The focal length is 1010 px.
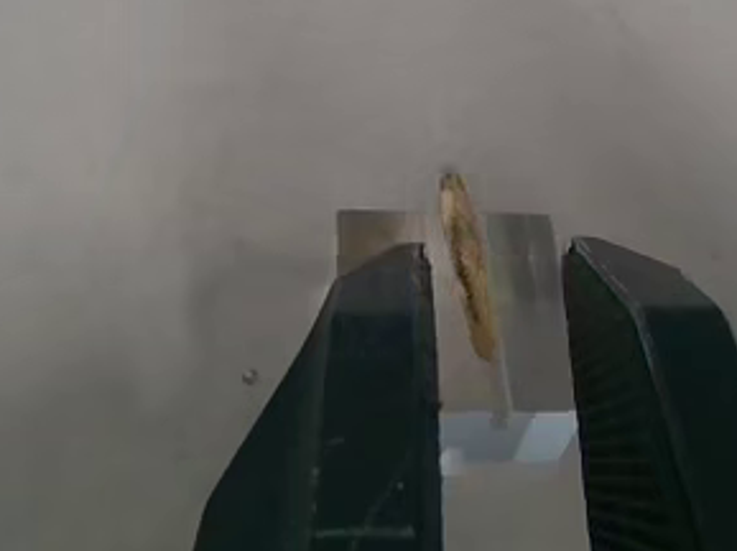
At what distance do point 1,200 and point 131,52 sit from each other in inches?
1.37

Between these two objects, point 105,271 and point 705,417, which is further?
point 105,271

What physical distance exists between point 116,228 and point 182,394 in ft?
0.093

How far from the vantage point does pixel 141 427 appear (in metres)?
0.126

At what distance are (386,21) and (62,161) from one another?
6.1cm

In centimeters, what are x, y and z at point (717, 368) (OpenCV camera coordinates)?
(2.5, 0.7, 7.1)

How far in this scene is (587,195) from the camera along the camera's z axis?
0.155 m

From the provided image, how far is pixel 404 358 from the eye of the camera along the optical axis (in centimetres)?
7.3

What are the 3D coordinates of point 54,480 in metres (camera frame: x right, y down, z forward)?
(-0.037, 0.024, 0.121)

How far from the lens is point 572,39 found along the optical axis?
0.177m

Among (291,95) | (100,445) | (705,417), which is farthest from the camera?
(291,95)

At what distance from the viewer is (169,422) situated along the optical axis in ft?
0.415

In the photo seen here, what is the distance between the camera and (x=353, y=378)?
0.072 m

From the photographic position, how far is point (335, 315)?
0.079 metres

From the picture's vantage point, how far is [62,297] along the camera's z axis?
0.136 metres

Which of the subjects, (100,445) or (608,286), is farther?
(100,445)

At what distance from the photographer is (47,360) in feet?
0.427

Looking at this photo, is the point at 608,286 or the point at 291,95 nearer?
the point at 608,286

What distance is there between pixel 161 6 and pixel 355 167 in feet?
0.155

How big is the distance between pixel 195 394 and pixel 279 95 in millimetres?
54

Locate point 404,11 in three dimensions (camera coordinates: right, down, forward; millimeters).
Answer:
(6, -47, 175)

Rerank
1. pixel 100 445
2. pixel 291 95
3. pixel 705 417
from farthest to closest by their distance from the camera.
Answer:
1. pixel 291 95
2. pixel 100 445
3. pixel 705 417
